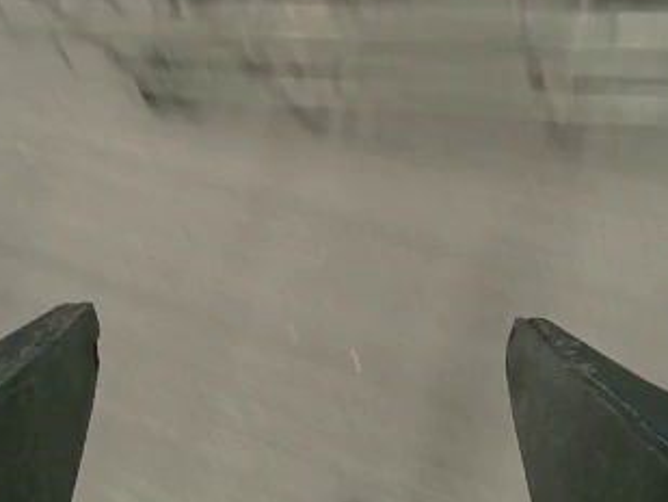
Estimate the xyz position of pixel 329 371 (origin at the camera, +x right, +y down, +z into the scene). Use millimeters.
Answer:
(-2, 55, 389)

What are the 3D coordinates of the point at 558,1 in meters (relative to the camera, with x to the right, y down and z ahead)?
(0.103, -0.115, 0.389)

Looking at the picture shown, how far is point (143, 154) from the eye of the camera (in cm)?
45.4

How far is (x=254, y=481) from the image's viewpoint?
0.388m

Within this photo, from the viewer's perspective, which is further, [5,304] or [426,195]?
[5,304]

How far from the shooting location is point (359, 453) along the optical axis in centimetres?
37.4

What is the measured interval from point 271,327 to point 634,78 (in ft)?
0.654

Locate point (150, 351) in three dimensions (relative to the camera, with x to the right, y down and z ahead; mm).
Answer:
(-92, 50, 422)

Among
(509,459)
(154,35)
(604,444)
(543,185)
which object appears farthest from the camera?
(154,35)

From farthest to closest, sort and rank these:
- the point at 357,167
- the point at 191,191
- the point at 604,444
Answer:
1. the point at 191,191
2. the point at 357,167
3. the point at 604,444

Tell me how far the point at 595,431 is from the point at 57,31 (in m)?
0.462

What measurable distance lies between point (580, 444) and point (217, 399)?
0.309 m

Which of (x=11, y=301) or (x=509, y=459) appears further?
(x=11, y=301)

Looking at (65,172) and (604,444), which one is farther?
(65,172)

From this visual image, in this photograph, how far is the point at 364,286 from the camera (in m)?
0.393

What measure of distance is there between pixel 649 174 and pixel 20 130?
0.343 m

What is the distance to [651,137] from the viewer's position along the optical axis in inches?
14.43

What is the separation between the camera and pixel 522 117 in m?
0.388

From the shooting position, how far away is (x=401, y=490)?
1.197 ft

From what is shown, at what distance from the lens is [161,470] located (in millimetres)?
405

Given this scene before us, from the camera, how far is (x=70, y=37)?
492 mm

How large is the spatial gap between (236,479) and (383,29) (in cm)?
22.8

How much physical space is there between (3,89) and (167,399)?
0.223 meters
